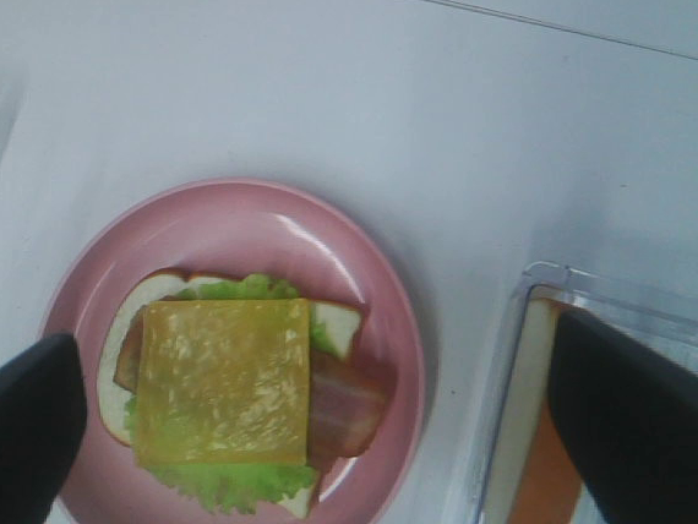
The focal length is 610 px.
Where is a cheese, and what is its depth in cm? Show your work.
Location: (223, 380)
Edge pixels: (139, 384), (308, 382)
Size in the image = √((308 - 139)² + (384 - 382)²) = 169 px
True size ≈ 8.7 cm
Distance = focal length · true size / size in the image = 610 · 8.7 / 169 = 31.4 cm
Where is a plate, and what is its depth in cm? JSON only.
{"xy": [228, 227], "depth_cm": 35.6}
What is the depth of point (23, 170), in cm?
37.7
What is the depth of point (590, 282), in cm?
34.7
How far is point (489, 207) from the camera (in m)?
0.358
